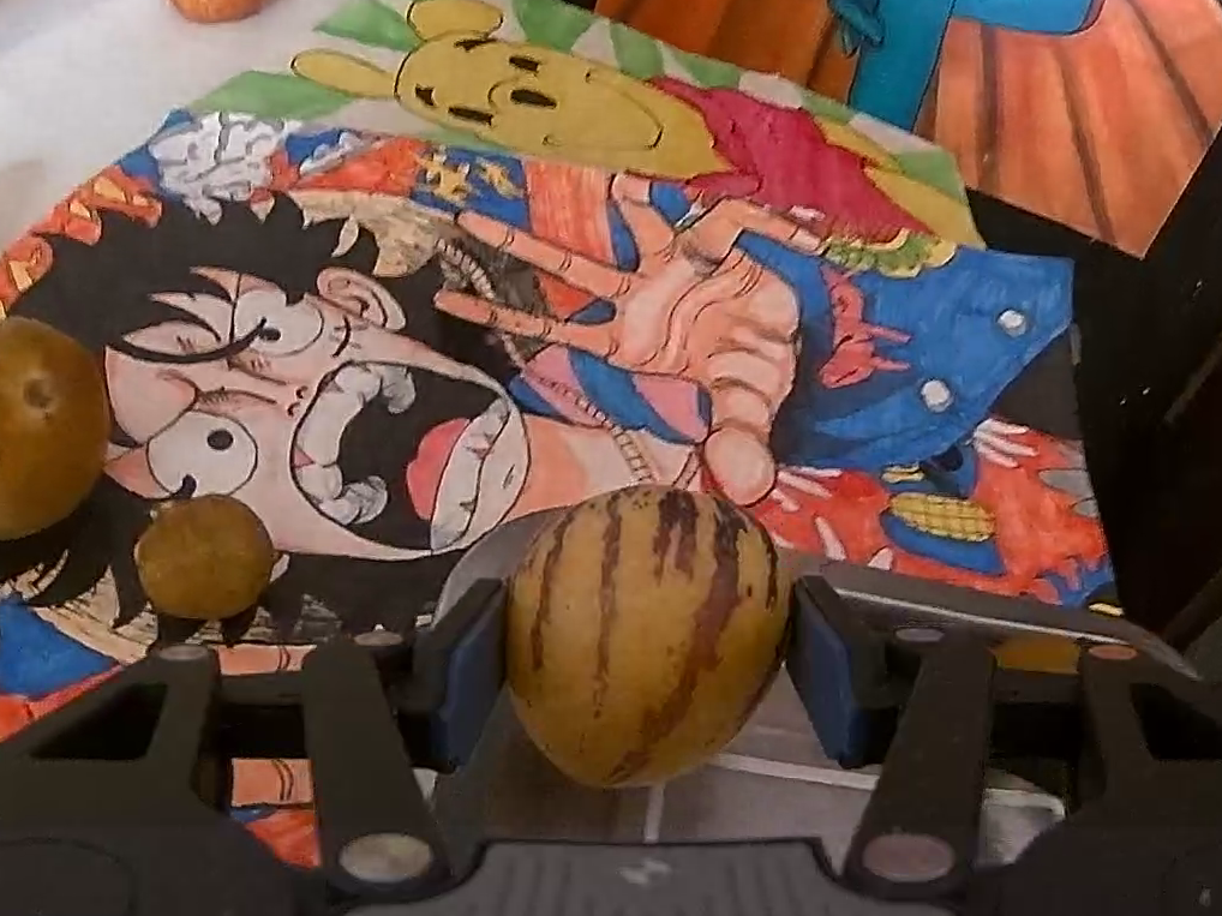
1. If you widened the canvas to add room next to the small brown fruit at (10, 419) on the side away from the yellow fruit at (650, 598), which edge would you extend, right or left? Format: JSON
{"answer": "left"}
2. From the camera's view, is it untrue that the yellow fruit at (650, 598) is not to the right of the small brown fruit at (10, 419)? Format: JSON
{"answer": "yes"}
